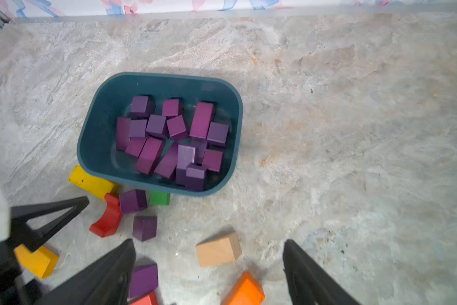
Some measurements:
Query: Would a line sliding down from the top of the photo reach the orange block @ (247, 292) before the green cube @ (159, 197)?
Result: No
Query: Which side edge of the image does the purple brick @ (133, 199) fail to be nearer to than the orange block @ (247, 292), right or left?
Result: Right
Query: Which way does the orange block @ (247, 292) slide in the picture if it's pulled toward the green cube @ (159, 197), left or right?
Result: Left
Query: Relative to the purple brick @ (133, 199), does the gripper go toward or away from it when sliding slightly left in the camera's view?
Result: Toward
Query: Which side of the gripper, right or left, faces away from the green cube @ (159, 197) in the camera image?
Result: Right
